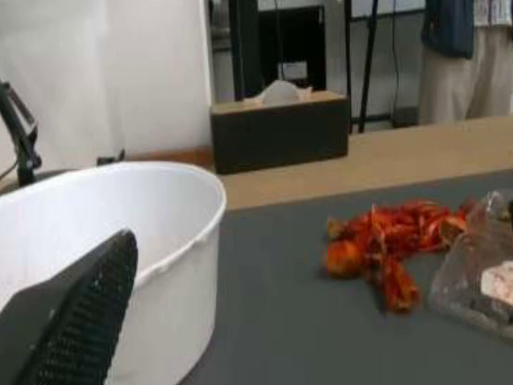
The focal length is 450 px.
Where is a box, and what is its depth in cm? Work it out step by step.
Pixel: (253, 138)
Edge pixels: (213, 140), (350, 123)
Apparent span = √((350 − 213)² + (140 − 123)²) = 138 px
True span ≈ 23.0 cm
Depth = focal length × true span ÷ apparent span = 450 × 23.0 ÷ 138 = 75.0 cm
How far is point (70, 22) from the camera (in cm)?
75.7
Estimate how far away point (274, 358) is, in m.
0.371
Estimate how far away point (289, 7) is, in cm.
288.2
